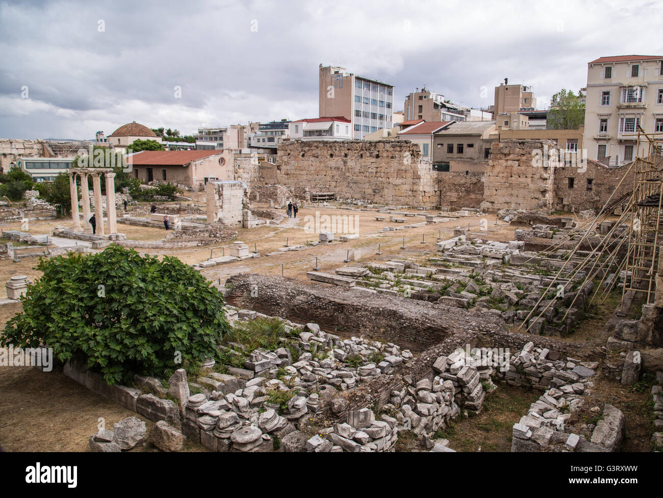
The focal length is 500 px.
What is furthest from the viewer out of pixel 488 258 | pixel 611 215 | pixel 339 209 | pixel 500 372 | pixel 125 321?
pixel 339 209

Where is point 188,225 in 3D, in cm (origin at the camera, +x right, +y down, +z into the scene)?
(-735, -120, 2589)

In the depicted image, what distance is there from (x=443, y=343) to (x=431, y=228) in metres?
18.3

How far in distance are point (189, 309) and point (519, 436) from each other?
18.6 feet

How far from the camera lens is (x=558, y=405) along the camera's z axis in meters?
8.09

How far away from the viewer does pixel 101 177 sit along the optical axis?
36188 mm

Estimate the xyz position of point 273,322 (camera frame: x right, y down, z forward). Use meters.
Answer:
(-1.33, 1.69, 11.52)

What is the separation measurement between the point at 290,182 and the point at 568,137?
24154 mm

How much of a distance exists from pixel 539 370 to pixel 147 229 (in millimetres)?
23904

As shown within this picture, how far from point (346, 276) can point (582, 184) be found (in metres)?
22.0

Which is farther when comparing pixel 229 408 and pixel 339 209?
pixel 339 209

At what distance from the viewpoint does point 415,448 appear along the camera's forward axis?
7184mm

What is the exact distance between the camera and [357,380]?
8.96m

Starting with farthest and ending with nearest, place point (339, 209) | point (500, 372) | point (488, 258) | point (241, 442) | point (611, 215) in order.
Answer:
point (339, 209)
point (611, 215)
point (488, 258)
point (500, 372)
point (241, 442)

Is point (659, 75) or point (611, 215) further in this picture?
point (659, 75)

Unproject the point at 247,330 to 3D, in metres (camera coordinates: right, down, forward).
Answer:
(-1.82, 1.77, 10.83)

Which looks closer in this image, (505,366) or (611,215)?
(505,366)

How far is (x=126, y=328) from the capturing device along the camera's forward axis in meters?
8.02

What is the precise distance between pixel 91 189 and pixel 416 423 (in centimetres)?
3665

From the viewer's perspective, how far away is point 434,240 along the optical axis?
78.8 ft

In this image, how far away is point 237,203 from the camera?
91.7 feet

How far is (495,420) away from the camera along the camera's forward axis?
846cm

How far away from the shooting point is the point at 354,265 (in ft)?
59.9
